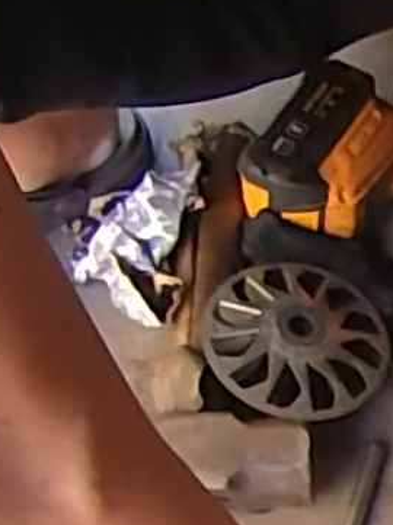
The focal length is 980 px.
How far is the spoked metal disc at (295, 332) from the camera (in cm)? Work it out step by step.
Opposite edges: (199, 341), (391, 343)
True size ≈ 10.7 cm
Size in pixels = √((391 - 199)² + (343 - 341)²) = 192 px
Distance from the camera = focal length · true size / size in pixels = 980 · 10.7 / 192 = 54.6 cm
